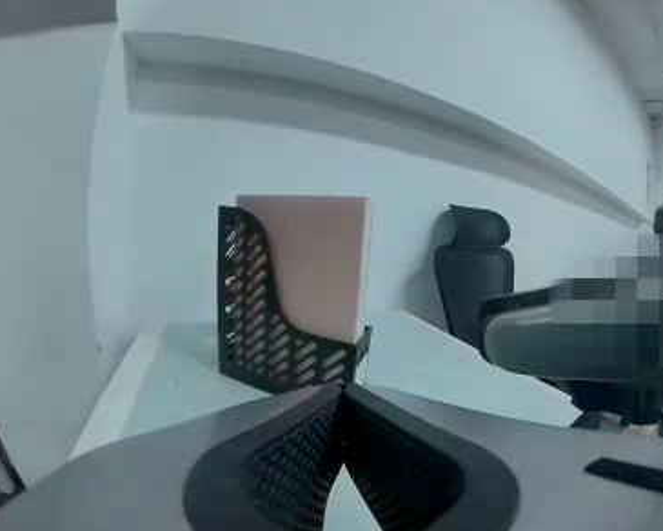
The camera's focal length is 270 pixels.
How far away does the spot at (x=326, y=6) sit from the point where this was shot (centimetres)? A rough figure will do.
58 centimetres
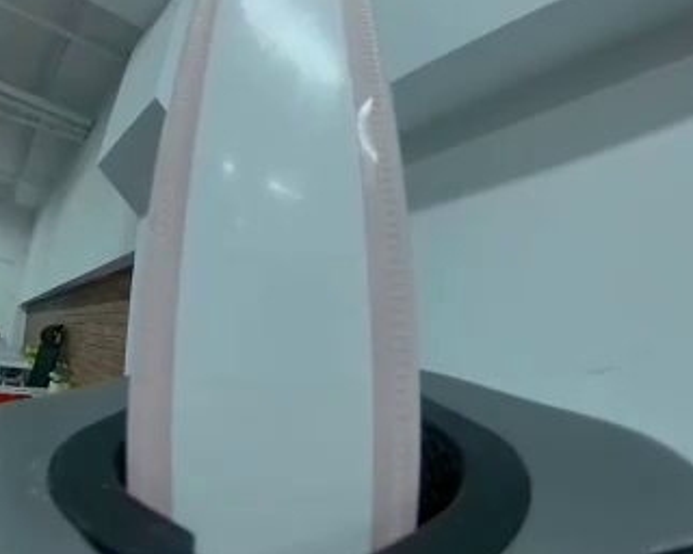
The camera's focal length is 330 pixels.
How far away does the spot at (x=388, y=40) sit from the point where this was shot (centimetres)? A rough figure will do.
44 centimetres
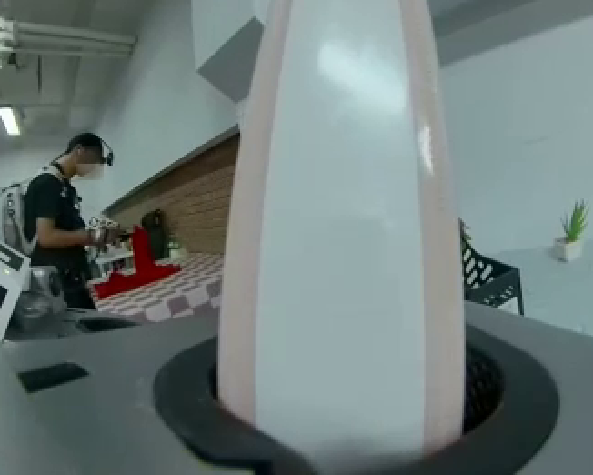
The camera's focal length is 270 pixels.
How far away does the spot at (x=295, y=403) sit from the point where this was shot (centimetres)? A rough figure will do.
6 centimetres
